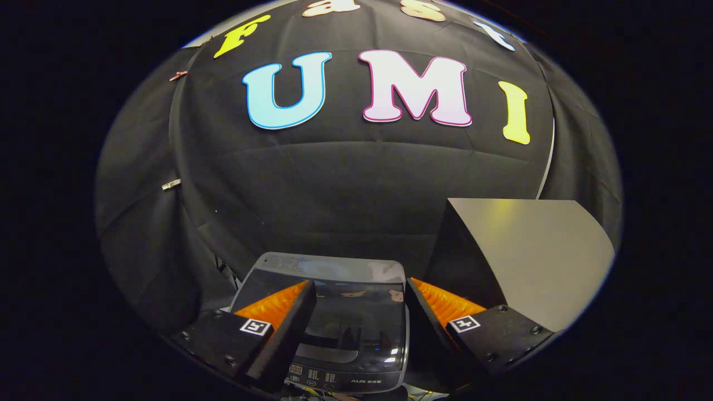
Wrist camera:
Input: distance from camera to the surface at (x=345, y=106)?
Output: around 0.457 metres
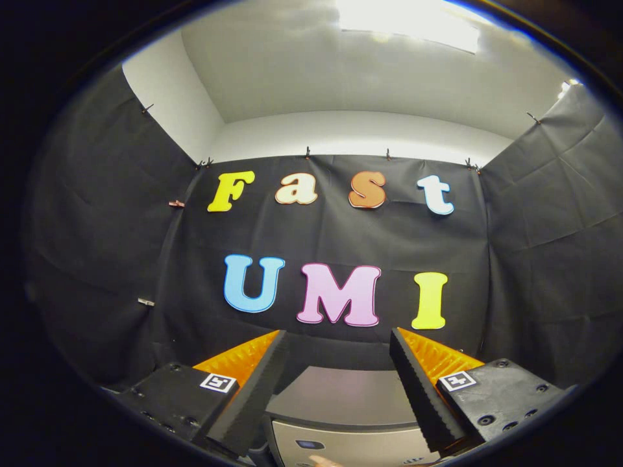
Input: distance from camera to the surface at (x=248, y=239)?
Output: around 1.065 metres
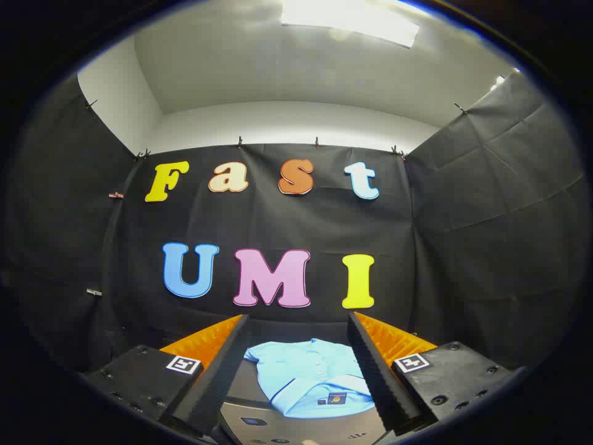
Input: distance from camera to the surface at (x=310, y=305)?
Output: around 0.839 metres
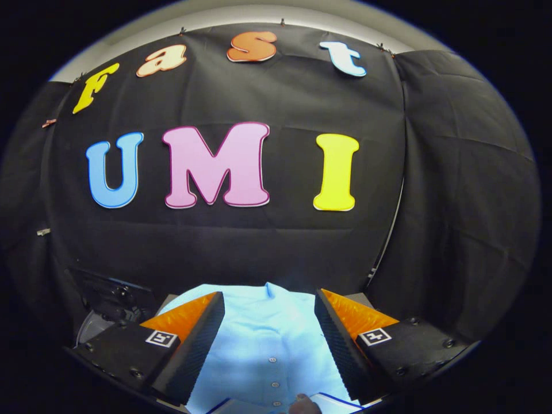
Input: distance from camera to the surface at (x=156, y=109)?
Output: around 0.489 metres
